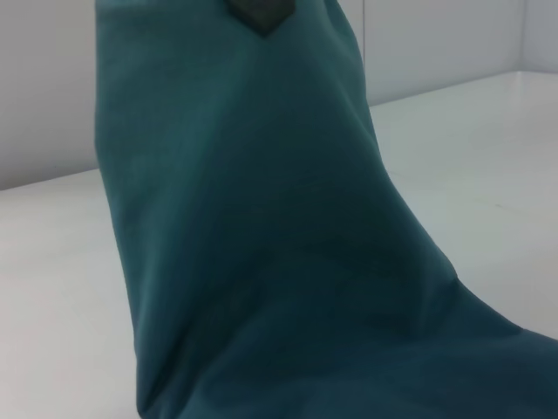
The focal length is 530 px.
Point (42, 38) or point (102, 248): which one is farther away from the camera?
Answer:
point (42, 38)
Given point (52, 33) and point (92, 268), return the one closer to the camera.
Answer:
point (92, 268)
Looking at this photo, what's the depth of point (527, 262)? Use m. Number only.
Answer:
0.390
What's the camera's distance to point (89, 355)? Use m. Number only.
Answer:
0.330
What is the distance between the camera and point (18, 67)? Use m. Number only.
Answer:
0.654
What's the distance between point (92, 268) and point (527, 262)? Use m. Number only.
Answer:
0.340
